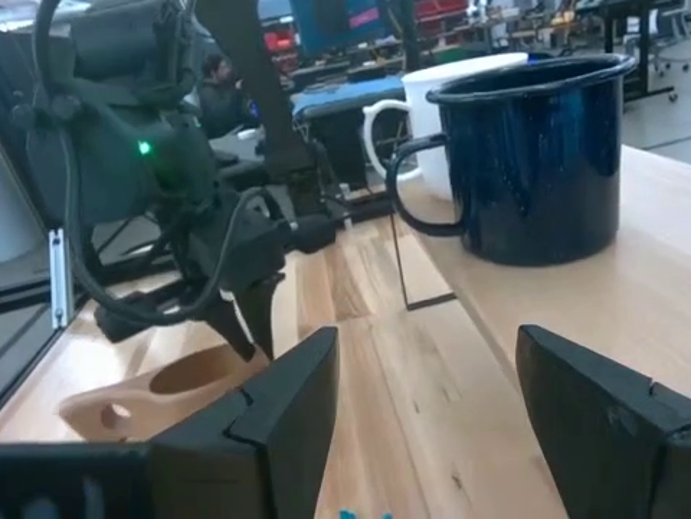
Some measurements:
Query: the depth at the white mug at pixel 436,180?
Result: 34cm
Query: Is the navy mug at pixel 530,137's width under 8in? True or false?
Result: true
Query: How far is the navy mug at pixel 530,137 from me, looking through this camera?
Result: 21cm
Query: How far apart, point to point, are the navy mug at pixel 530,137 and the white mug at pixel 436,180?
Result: 13cm
